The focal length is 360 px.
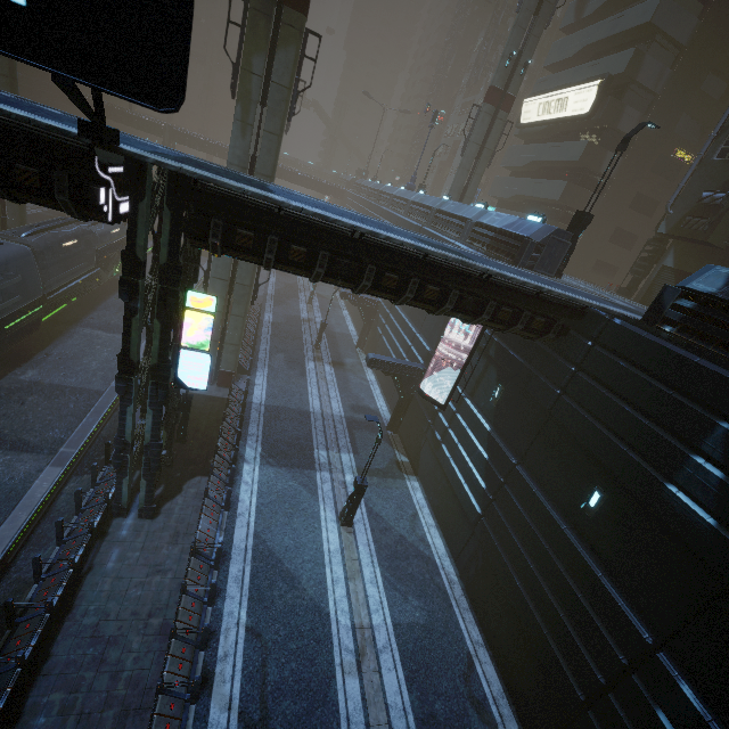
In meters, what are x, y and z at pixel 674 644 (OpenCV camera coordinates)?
(7.05, 6.35, 8.28)

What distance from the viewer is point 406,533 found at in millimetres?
16688

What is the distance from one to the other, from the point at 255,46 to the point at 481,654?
24.9 metres

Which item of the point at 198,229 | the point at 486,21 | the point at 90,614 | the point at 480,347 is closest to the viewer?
the point at 198,229

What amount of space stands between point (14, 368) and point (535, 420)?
2569 centimetres

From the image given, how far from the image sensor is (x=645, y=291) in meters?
23.1

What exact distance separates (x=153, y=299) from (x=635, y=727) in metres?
17.6

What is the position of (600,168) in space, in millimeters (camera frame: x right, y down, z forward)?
(19271, -16020, 29719)

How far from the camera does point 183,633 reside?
10.3 meters

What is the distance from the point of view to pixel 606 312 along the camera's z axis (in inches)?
462

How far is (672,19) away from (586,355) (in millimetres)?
31227

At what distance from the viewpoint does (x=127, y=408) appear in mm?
11133

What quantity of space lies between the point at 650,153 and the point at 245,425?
3795 centimetres

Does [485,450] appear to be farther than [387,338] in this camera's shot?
No

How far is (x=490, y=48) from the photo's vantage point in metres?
48.3

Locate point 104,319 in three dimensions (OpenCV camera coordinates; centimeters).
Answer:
(-1888, -326, 2644)

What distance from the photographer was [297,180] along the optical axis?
188 ft

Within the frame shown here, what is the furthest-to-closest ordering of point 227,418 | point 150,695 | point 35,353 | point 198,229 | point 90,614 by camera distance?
point 35,353
point 227,418
point 90,614
point 150,695
point 198,229

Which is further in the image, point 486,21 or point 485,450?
point 486,21

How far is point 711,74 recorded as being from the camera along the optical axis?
28422 mm

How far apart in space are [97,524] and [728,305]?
62.9ft

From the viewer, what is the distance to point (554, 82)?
111 ft

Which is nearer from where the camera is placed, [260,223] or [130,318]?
[260,223]
